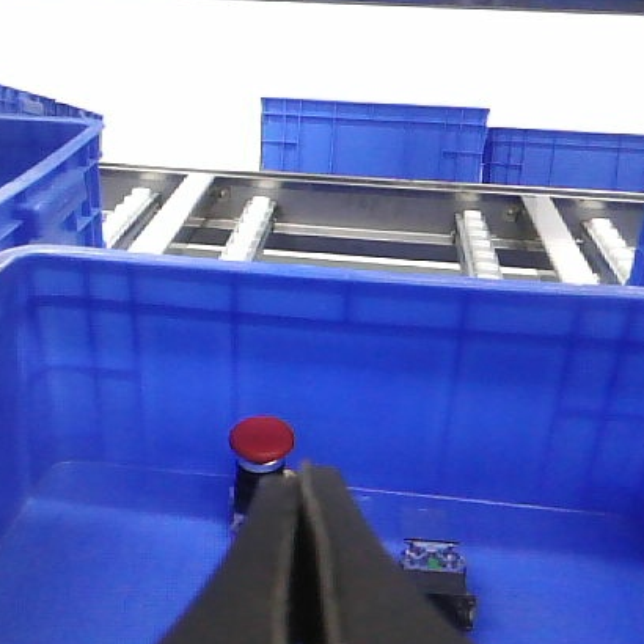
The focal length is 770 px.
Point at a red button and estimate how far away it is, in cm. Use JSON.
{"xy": [261, 439], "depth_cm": 44.1}
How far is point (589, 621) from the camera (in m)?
0.425
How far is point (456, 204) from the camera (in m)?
1.062
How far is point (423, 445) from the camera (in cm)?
49.1
